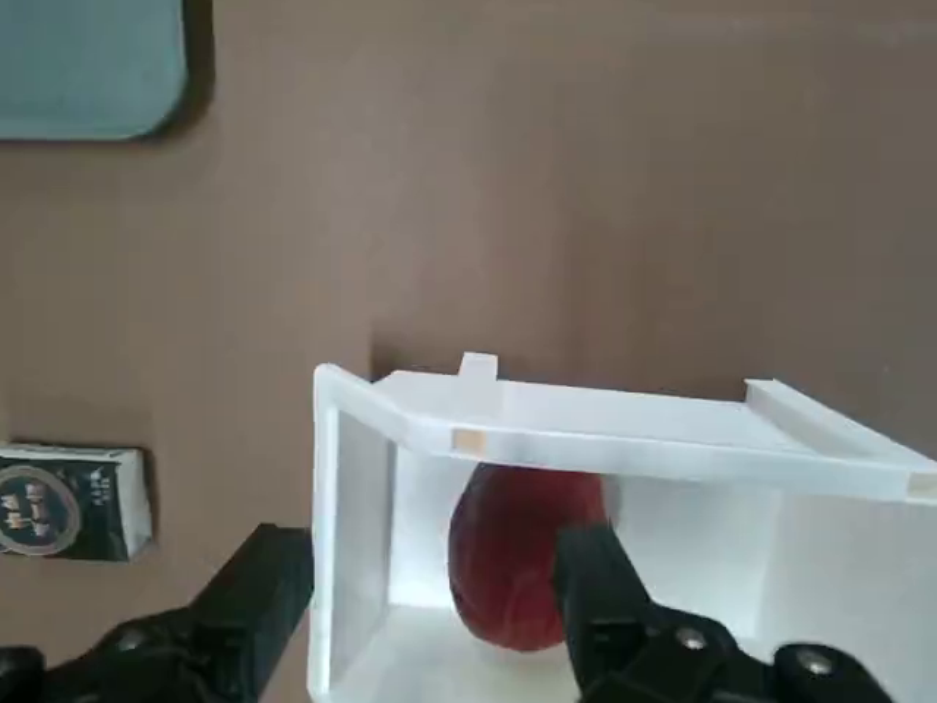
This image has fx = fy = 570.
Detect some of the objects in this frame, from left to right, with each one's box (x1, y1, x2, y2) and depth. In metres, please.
1. small black box: [0, 445, 152, 561], 0.274 m
2. teal tray: [0, 0, 187, 141], 0.256 m
3. white plastic bin: [309, 354, 937, 703], 0.283 m
4. red mango: [448, 464, 606, 652], 0.233 m

